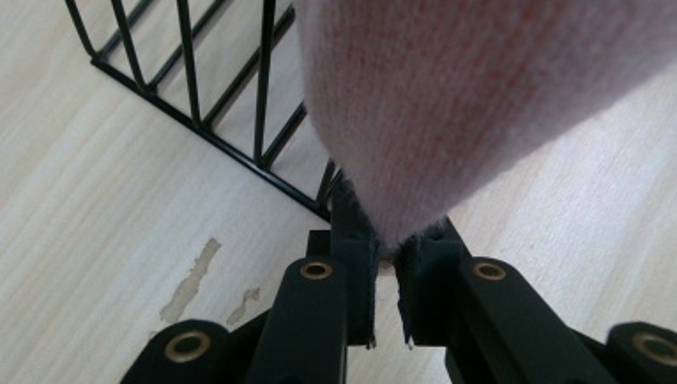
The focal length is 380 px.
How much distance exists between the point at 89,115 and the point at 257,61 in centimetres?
8.2

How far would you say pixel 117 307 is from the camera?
0.16 m

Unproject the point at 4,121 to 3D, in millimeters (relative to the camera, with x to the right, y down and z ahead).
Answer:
(-156, -33, 178)

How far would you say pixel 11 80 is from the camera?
182 millimetres

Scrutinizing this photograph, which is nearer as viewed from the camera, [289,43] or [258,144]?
[258,144]

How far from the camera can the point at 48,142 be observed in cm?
17.6

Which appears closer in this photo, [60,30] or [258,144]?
[258,144]

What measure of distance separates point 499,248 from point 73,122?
0.20 meters

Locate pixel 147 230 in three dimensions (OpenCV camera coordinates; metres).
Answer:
(-0.083, 0.017, 0.167)

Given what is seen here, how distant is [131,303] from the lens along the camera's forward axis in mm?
163

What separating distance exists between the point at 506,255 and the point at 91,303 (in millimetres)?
177

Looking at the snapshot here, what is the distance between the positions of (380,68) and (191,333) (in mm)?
51

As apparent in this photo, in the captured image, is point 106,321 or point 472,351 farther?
point 106,321

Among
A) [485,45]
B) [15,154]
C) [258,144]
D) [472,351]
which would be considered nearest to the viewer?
[485,45]

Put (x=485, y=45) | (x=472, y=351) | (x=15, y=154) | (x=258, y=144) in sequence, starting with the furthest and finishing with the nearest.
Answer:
1. (x=15, y=154)
2. (x=258, y=144)
3. (x=472, y=351)
4. (x=485, y=45)

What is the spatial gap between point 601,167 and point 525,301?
5.20 inches

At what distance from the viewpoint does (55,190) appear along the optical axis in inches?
6.78

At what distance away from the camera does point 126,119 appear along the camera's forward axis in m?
0.18

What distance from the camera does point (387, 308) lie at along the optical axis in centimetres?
15.4

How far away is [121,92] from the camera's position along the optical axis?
17.8 cm

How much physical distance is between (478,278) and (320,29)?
5.3cm

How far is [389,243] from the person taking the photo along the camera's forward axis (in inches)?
3.44

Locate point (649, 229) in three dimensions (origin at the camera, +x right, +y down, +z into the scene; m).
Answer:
(0.131, 0.016, 0.158)
